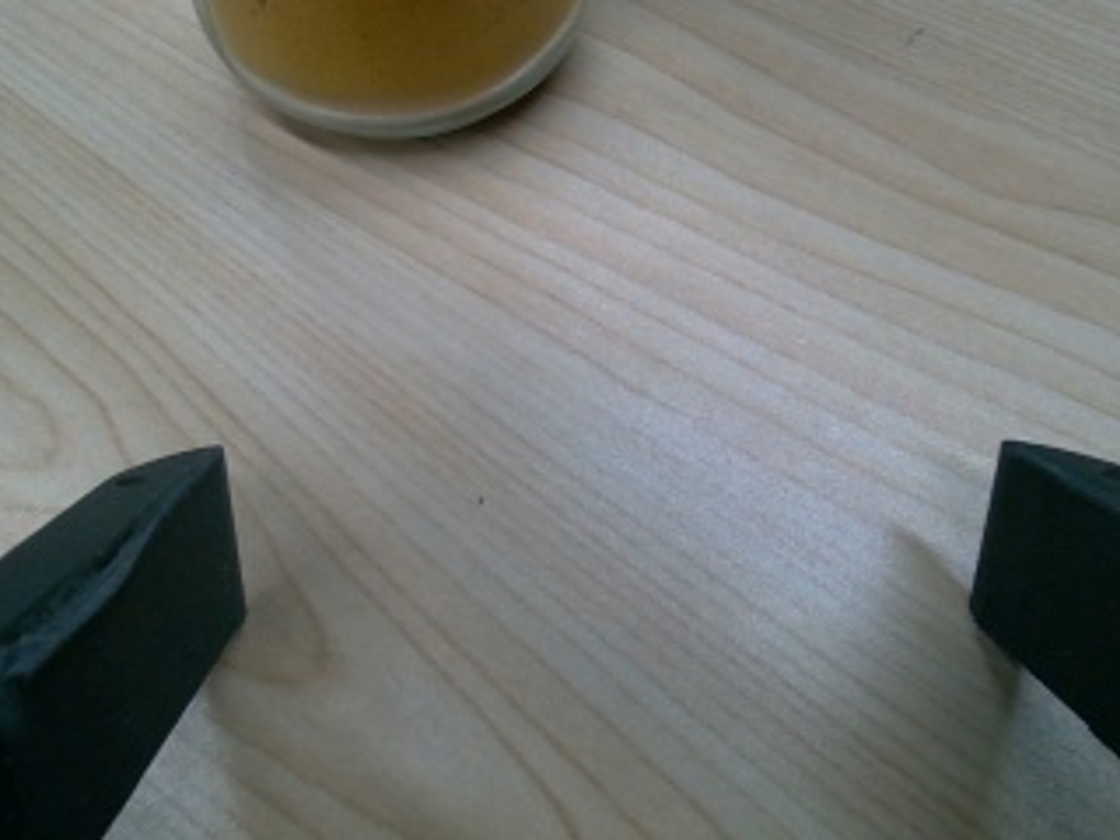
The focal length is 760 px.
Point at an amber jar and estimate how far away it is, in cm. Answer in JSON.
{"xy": [390, 54], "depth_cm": 10.6}
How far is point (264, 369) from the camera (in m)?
0.107
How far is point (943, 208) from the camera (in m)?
0.118
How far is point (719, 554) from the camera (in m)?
0.095
